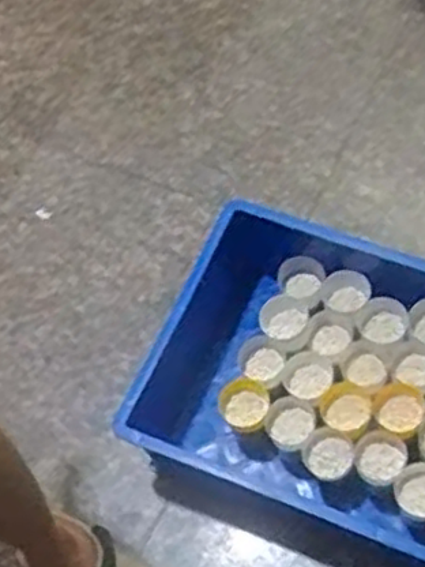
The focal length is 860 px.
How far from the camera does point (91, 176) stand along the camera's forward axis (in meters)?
1.35

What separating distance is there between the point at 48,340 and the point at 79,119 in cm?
37.4

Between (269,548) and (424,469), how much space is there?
221 mm

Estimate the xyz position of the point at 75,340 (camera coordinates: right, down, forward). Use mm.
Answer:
(-191, 80, 1225)

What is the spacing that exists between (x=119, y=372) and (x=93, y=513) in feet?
0.65

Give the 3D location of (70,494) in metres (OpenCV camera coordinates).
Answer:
(-0.183, 0.272, 1.119)

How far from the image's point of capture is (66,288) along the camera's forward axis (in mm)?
1275

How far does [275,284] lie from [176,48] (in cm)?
50.4

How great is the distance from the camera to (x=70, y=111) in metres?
1.40

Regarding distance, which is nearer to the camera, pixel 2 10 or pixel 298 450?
pixel 298 450

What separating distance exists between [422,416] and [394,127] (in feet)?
1.62

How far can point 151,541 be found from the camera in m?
1.09

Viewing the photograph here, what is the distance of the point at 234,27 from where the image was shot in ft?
4.73

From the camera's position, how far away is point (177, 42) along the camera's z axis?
145.3cm

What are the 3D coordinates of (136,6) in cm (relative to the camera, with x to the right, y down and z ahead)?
(-12.5, -46.4, 148.8)

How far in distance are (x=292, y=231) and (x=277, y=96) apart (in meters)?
0.35

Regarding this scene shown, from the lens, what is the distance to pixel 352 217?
1.28 metres

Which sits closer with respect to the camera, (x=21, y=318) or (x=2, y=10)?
(x=21, y=318)

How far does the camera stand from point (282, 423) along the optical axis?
3.432 feet

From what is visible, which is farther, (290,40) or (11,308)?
(290,40)

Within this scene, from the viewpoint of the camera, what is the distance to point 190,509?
42.98 inches

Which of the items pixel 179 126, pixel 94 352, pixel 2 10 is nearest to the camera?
pixel 94 352

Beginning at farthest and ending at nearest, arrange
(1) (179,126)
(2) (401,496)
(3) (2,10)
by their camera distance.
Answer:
(3) (2,10) > (1) (179,126) > (2) (401,496)
